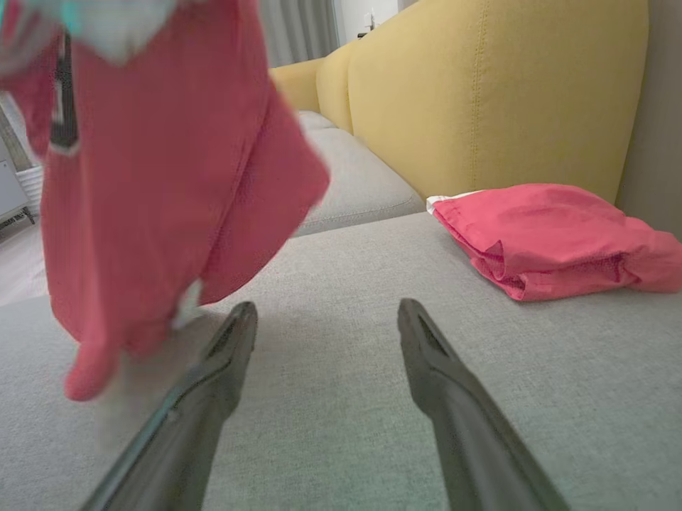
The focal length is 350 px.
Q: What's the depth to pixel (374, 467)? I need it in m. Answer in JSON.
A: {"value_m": 0.174}
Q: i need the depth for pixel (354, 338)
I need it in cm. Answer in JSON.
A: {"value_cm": 25.5}
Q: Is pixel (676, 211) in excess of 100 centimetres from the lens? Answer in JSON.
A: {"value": false}
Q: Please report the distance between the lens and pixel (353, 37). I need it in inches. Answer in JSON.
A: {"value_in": 102.4}
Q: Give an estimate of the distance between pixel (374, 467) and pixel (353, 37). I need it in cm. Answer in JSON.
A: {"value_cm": 294.0}
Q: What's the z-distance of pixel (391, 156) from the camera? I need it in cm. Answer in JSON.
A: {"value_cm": 99.2}
